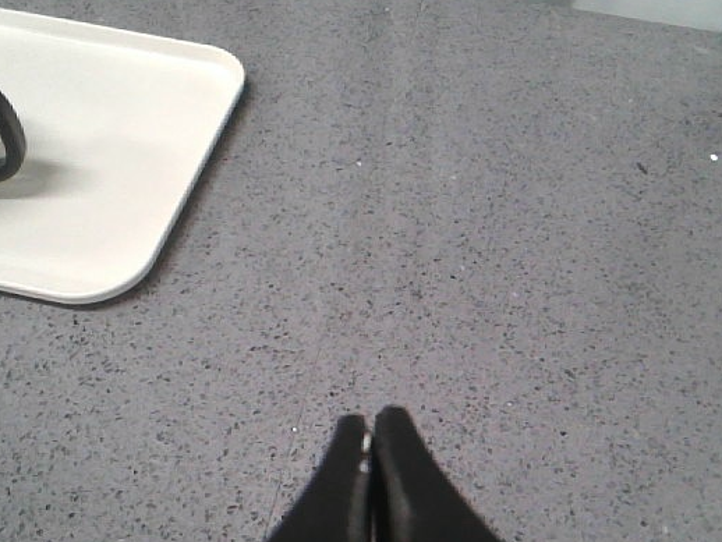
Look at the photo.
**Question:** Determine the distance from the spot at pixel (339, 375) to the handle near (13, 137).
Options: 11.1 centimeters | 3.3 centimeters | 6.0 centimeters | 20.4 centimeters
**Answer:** 20.4 centimeters

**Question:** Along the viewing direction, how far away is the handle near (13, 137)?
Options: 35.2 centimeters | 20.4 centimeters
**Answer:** 35.2 centimeters

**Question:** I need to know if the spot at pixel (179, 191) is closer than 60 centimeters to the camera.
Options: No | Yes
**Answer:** Yes

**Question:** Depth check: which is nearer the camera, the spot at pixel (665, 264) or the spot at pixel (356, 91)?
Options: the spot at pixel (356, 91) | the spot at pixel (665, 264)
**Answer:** the spot at pixel (665, 264)

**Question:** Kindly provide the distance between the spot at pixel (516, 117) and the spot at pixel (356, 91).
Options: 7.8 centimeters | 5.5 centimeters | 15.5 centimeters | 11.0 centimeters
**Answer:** 11.0 centimeters

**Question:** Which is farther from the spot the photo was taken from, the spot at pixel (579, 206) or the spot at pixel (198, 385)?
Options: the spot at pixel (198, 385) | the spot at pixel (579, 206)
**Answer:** the spot at pixel (579, 206)

